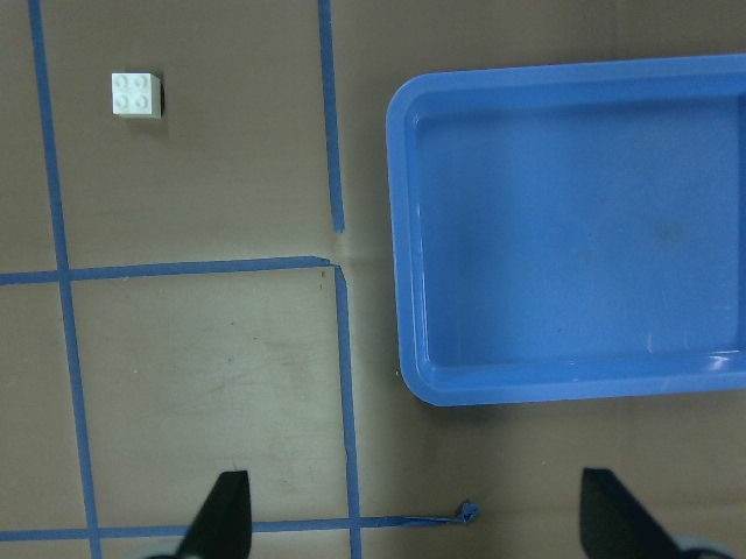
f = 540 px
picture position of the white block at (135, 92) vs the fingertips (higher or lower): Higher.
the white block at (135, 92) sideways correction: 20.4 cm left.
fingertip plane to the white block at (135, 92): 28.6 cm.
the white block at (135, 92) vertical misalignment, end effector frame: 17.6 cm up.
